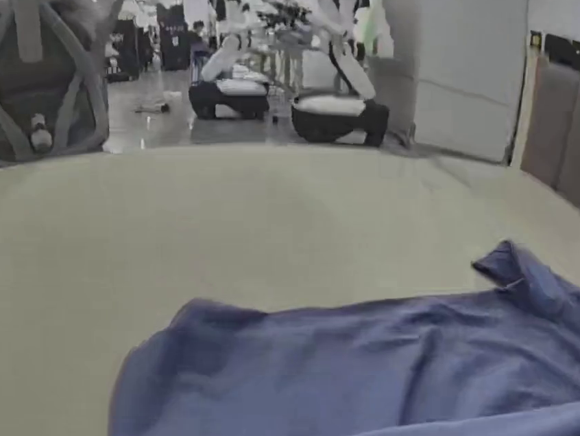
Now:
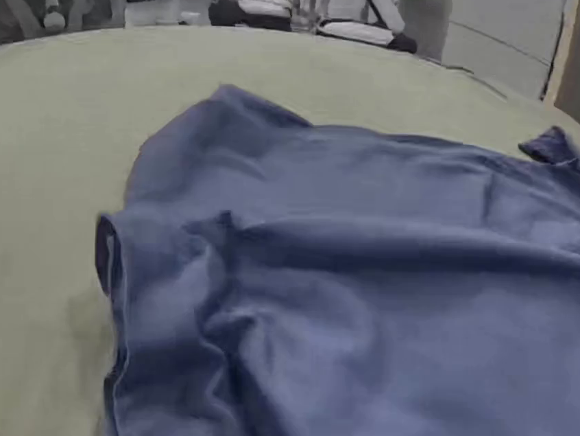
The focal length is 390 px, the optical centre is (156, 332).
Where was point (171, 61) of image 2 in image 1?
[149, 214]
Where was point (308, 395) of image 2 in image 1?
out of view
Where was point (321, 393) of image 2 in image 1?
out of view
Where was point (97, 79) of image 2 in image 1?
[82, 246]
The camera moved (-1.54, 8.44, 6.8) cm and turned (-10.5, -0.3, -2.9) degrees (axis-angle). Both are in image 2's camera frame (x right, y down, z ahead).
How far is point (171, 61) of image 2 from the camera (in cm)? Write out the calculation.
Same point in image 1: (149, 214)
Lens distortion: too large to triangulate
Depth by eye: about 41.2 cm
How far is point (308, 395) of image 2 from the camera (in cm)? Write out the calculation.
Same point in image 1: out of view, so can't triangulate
Depth by eye: about 14.4 cm
